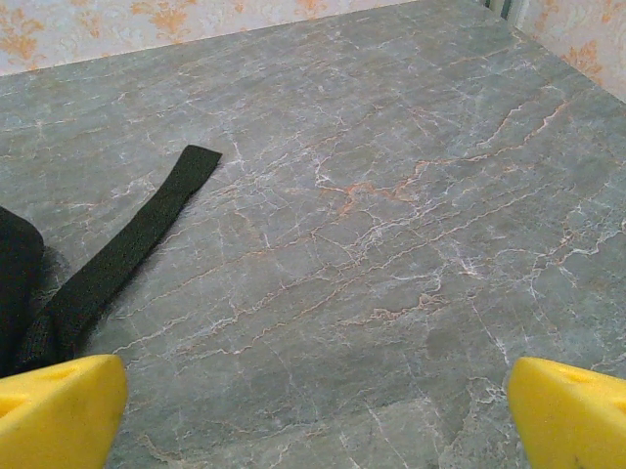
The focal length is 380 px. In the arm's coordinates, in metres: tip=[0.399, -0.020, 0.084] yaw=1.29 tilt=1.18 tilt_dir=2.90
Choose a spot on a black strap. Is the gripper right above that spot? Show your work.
Black strap: at (53, 336)
Where the gripper would land: (337, 442)
Offset right in the image ≈ -0.122 m
Offset up in the image ≈ 0.040 m
Image right, in the arm's axes = (cos(yaw), sin(yaw)) = (cos(1.29), sin(1.29)) = (0.277, 0.961)
Image up, in the arm's axes = (-sin(yaw), cos(yaw)) = (-0.961, 0.277)
Move = offset right × image right + offset up × image up = -0.122 × (0.277, 0.961) + 0.040 × (-0.961, 0.277) = (-0.072, -0.106) m
Goal = tip + move = (0.399, -0.020) + (-0.072, -0.106) = (0.327, -0.126) m
Length of the move = √((-0.072)² + (-0.106)²) = 0.128 m
Lined up (within 0.02 m)? 0.128 ≥ 0.02, so no
